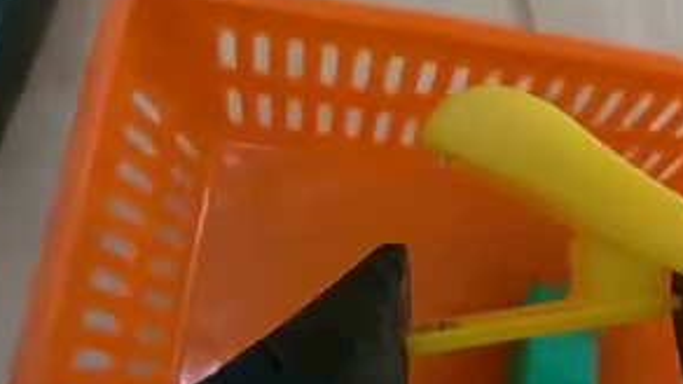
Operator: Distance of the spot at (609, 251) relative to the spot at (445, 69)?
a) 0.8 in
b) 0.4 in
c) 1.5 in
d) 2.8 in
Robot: d) 2.8 in
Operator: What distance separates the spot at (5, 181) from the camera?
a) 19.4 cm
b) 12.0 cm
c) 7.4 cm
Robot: a) 19.4 cm
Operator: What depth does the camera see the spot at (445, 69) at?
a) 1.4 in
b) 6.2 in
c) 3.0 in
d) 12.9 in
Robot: b) 6.2 in
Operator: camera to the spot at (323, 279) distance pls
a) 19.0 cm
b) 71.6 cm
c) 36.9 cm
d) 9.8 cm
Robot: a) 19.0 cm
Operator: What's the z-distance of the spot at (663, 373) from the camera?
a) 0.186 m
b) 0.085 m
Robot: a) 0.186 m
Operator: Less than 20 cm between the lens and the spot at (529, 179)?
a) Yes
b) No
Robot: a) Yes
